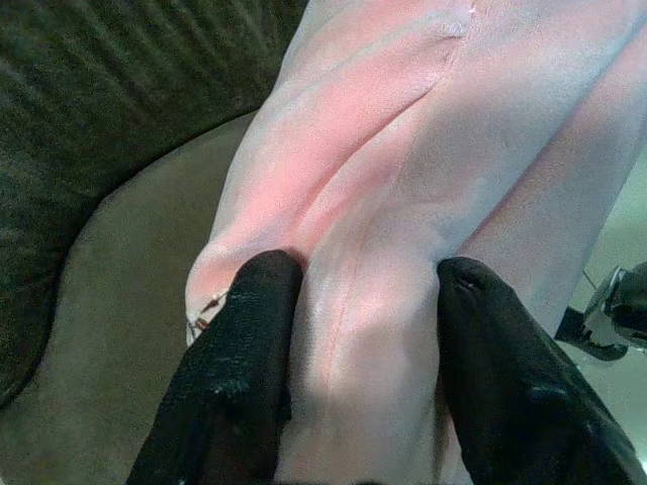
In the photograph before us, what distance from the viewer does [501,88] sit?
0.093 metres

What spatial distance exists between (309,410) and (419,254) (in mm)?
37

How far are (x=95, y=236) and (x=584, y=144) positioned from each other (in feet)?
1.884

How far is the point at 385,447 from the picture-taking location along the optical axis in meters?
0.072

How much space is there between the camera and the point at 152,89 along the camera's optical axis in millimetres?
466

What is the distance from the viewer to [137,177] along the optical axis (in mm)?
554

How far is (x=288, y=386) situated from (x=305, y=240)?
0.039 metres

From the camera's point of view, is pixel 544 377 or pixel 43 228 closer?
pixel 544 377

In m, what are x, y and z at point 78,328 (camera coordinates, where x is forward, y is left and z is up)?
(0.503, 0.307, -0.106)

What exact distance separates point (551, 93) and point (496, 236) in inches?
1.40

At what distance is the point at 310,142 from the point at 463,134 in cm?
3.9

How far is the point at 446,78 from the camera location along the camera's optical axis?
0.313ft

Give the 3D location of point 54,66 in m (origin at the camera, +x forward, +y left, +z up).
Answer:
(0.408, 0.274, 0.177)

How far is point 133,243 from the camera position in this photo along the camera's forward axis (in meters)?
0.516

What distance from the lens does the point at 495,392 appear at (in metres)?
0.066

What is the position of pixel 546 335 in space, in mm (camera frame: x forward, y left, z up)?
(69, -37, -16)

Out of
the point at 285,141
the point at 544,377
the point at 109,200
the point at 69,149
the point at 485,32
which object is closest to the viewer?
the point at 544,377

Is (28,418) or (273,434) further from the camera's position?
(28,418)

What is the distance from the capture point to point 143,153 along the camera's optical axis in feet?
1.750

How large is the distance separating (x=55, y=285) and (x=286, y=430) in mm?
568

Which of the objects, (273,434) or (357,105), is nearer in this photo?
(273,434)

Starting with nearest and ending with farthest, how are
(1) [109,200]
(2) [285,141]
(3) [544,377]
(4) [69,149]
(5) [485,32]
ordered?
(3) [544,377] → (5) [485,32] → (2) [285,141] → (4) [69,149] → (1) [109,200]

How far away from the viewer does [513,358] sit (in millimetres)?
64
